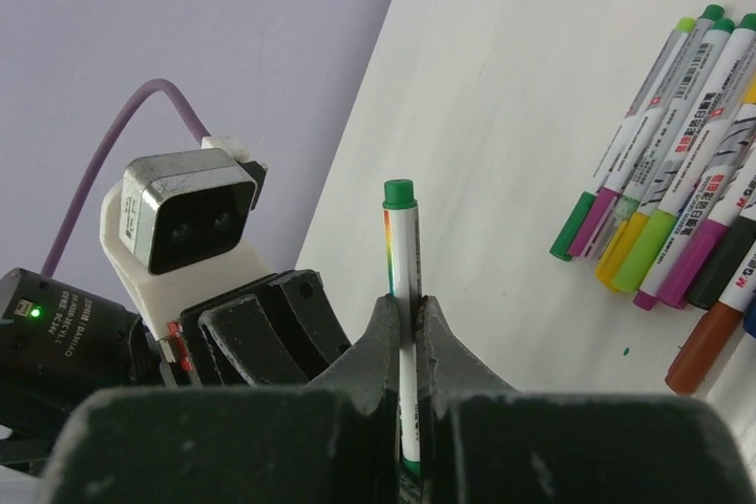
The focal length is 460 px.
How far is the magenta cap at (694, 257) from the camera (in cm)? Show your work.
Real size ≈ 4.1 cm
Opposite edges: (667, 305), (715, 222)
Size in the image = √((715 - 667)² + (305 - 222)²) = 96 px
Distance from the camera = focal length · real size / size in the image = 460 · 4.1 / 96 = 19.6 cm
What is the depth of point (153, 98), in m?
0.618
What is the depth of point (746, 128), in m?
0.193
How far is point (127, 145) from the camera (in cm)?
62.3
